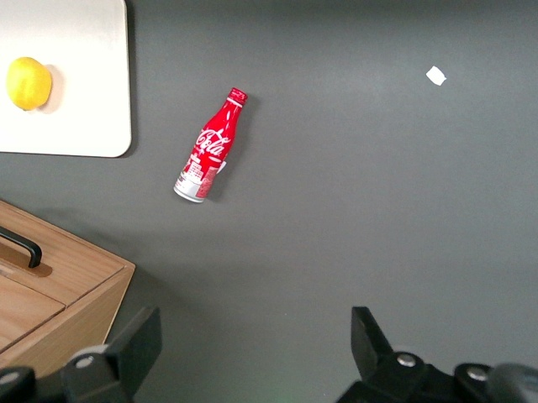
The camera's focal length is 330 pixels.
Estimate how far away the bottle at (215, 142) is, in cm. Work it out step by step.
Real span ≈ 18.7 cm
Edges: (187, 200), (241, 90)
Span in the image = sqrt((241 - 187)^2 + (200 - 90)^2) = 123 px
Depth = focal length * real span / span in the image = 330 * 18.7 / 123 = 50.2 cm
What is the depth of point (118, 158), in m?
0.554
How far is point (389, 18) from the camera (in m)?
0.489
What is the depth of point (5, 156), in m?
0.566
